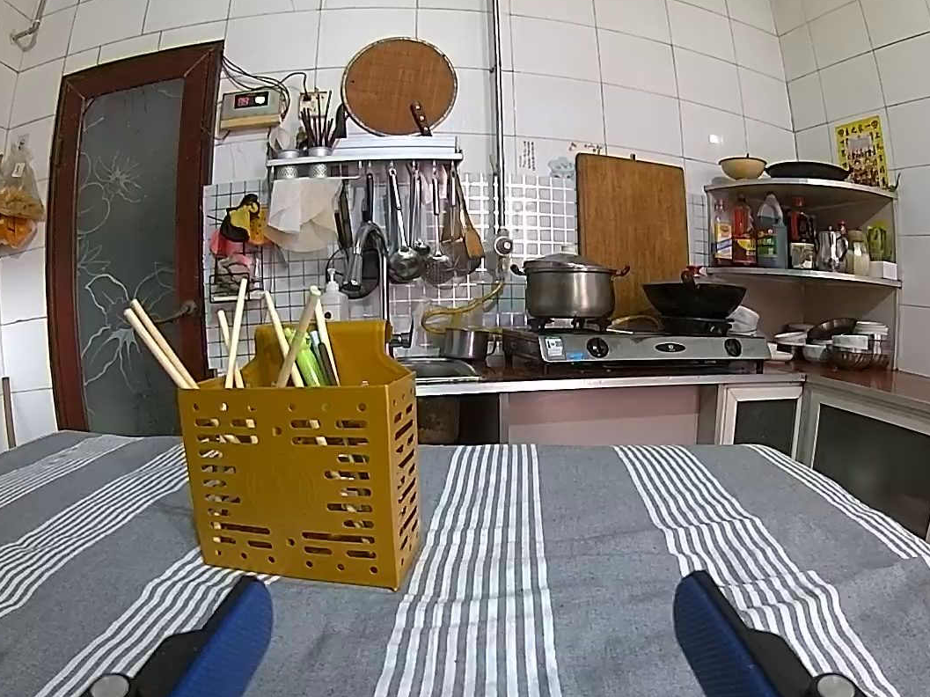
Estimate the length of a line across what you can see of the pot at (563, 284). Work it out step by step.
Physical span ≈ 16.5 cm
Edges: (570, 254), (570, 318)
Span in the image = 318 - 254 = 64 px
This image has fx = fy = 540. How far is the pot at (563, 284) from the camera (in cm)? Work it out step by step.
Distance = focal length · physical span / span in the image = 540 · 16.5 / 64 = 139.2 cm
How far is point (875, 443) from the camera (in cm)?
110.1
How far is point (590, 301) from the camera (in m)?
1.347
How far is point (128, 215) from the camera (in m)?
1.438
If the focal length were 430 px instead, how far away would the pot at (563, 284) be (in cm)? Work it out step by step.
Distance = focal length · physical span / span in the image = 430 · 16.5 / 64 = 110.9 cm
